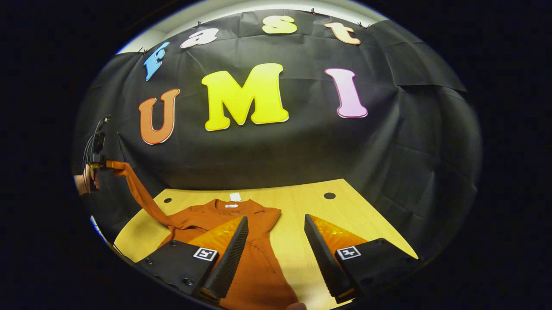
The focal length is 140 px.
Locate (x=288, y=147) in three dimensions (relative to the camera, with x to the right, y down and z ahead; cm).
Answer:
(4.8, -5.3, 56.8)

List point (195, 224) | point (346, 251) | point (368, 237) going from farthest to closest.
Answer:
point (195, 224) → point (368, 237) → point (346, 251)

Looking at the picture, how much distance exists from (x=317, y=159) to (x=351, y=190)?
231 mm

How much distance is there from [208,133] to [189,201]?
0.384 m

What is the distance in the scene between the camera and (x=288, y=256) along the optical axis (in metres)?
0.271

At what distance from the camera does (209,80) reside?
453mm

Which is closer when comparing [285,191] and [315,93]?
[315,93]

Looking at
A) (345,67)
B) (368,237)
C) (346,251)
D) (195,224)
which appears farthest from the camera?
(345,67)

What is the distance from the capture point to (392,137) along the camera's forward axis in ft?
1.863

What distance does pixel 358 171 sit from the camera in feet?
2.121

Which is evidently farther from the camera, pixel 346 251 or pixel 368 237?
pixel 368 237

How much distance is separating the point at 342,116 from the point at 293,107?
8.66 inches

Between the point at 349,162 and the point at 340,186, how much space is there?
14.3 cm

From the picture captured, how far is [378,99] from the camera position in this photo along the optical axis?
0.504 m

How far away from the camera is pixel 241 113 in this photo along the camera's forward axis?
0.507 m

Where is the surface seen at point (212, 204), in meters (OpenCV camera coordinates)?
(-0.275, 0.223, 0.521)

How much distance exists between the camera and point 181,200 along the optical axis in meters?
0.551

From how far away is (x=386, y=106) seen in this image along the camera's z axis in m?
0.514

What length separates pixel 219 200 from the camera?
0.560 m

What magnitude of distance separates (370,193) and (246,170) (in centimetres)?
76.2

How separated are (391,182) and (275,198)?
2.343 ft

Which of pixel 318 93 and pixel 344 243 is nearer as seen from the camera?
pixel 344 243

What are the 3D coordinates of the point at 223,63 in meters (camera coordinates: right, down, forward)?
(-0.236, -0.482, 0.438)
